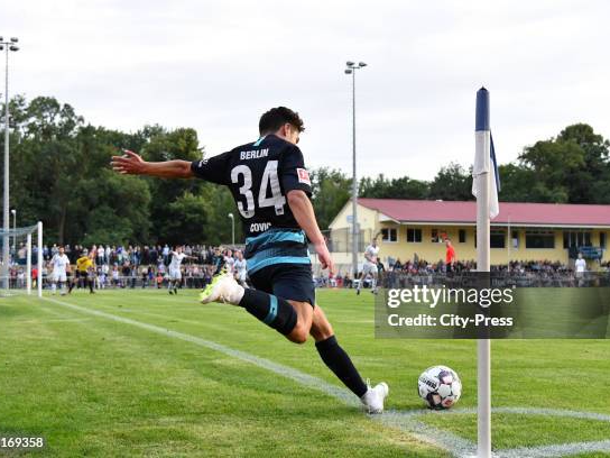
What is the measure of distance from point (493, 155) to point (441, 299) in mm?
1038

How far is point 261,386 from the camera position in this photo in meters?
7.85

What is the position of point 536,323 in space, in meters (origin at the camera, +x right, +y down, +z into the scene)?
(5.63, 2.30, 18.16)

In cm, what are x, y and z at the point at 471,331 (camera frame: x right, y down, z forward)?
(109, 67, 488)

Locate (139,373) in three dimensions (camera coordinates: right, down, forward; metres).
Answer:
(-1.95, 1.70, 8.86)

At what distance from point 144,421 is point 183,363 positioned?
367 cm

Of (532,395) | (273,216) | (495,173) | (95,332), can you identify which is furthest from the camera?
(95,332)

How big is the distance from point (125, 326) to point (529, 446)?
1180 cm

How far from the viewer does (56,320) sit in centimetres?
1730

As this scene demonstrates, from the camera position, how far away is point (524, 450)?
5.19 metres

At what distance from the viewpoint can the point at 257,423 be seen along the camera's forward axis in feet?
19.9

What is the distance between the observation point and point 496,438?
553cm

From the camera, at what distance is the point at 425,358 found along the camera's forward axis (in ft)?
34.8

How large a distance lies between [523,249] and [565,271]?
9783 mm

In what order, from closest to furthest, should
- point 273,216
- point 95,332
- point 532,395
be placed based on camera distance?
point 273,216 < point 532,395 < point 95,332

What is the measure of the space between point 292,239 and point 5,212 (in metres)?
39.2

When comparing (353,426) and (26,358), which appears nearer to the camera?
(353,426)

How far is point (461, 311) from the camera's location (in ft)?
16.2

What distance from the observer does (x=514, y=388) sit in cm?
783

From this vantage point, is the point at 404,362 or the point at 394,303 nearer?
the point at 394,303

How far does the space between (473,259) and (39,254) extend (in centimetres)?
4073

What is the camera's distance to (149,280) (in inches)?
1935
